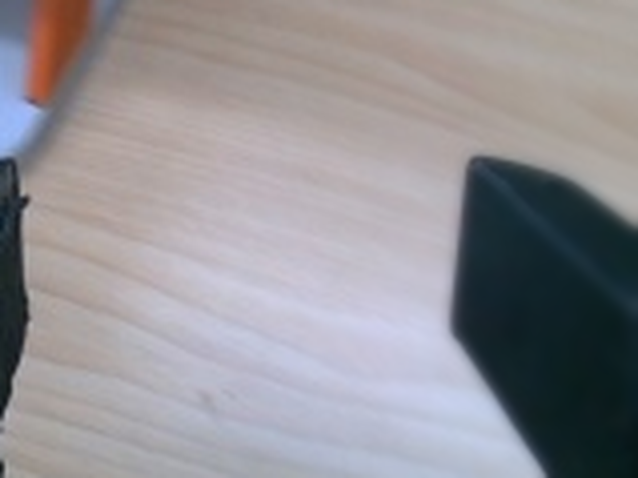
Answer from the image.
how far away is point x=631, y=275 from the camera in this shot 81mm
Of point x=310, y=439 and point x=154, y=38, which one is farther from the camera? point x=154, y=38
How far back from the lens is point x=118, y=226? 252mm
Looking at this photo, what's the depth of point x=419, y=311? 247mm
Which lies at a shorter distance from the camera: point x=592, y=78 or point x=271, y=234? point x=271, y=234
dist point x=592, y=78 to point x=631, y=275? 230mm
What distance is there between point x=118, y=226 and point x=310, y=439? 82mm
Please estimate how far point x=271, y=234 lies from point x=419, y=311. 46mm
